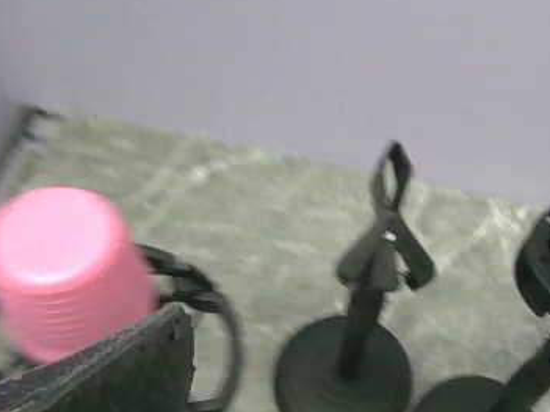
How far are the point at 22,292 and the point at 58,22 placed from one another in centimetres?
46.7

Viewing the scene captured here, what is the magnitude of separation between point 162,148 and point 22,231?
1.525 feet

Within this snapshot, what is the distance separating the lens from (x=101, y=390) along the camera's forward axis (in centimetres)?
11.3

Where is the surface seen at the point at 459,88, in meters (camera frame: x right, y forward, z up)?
(0.157, 0.563, 0.101)

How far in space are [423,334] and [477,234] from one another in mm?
123

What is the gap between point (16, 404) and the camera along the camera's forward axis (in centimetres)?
9.8

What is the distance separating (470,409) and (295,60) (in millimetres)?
321

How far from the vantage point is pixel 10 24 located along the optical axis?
24.96 inches

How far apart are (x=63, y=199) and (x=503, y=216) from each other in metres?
0.51

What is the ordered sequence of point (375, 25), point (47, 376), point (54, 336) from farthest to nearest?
1. point (375, 25)
2. point (54, 336)
3. point (47, 376)

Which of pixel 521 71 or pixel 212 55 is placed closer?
pixel 521 71

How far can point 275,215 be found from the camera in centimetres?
62.4

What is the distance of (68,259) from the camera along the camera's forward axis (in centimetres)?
20.2

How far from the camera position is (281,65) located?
1.948ft

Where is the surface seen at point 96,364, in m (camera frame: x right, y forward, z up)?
(-0.027, 0.114, -0.025)

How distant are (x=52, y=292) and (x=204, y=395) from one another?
34.4 cm

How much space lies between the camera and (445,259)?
0.60 metres

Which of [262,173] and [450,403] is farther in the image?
[262,173]

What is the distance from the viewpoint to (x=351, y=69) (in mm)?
578

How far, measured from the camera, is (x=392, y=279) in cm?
34.4

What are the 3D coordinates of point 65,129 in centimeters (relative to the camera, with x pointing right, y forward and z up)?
(-18.5, 67.5, 6.9)

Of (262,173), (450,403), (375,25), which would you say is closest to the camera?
(450,403)

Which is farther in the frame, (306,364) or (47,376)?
(306,364)
